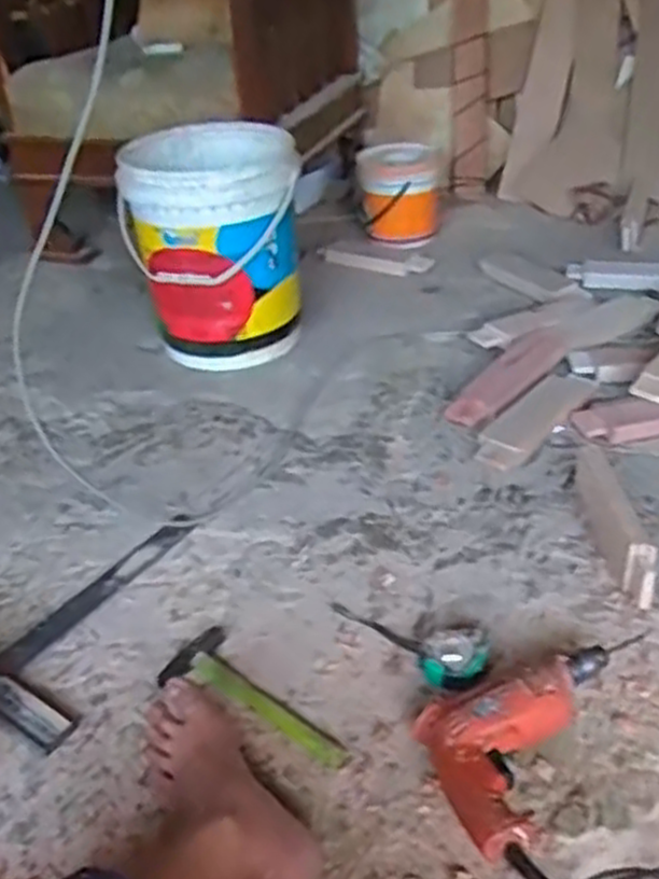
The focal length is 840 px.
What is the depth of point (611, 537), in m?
1.042
